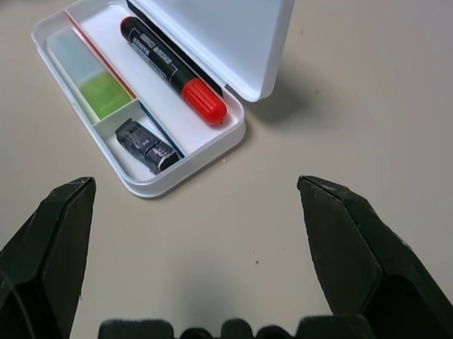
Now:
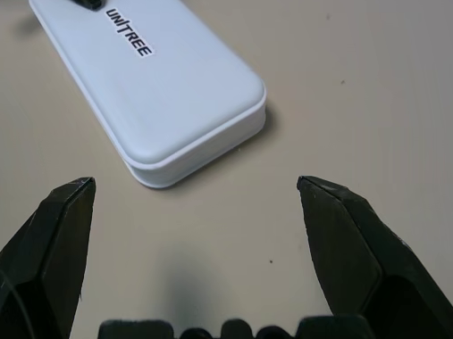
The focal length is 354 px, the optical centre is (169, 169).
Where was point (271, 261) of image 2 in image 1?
[255, 258]
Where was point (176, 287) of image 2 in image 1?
[170, 287]
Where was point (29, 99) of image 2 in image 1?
[29, 121]
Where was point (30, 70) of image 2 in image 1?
[28, 93]
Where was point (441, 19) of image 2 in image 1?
[403, 28]
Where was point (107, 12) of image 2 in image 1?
moved
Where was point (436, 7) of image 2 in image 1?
[398, 18]
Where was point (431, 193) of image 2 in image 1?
[398, 188]
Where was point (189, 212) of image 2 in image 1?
[180, 218]
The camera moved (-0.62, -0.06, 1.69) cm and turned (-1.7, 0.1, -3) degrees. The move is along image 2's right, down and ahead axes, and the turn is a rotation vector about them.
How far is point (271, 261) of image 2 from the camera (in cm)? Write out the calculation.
In image 1: (255, 258)
Lens distortion: small
Without the rotation = (255, 258) rotated by (1.7, -0.1, 3) degrees = (249, 251)
Parallax in x = 249 - 271 = -22 px
Pixels from centre = 249 - 169 = 80 px
Depth = (focal length * move right - pixels from centre * move ahead) / parallax = (354 * (-0.62) - 80 * 1.69) / (-22) = (-219.48 - 135.2) / (-22) = -354.68 / (-22) = 16.1 cm
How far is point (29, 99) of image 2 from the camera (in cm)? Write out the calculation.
In image 1: (29, 121)
Lens distortion: small
Without the rotation = (29, 121) rotated by (1.7, -0.1, 3) degrees = (31, 103)
Parallax in y = 103 - 99 = 4 px, too small to triangulate
Depth ≈ 24.1 cm
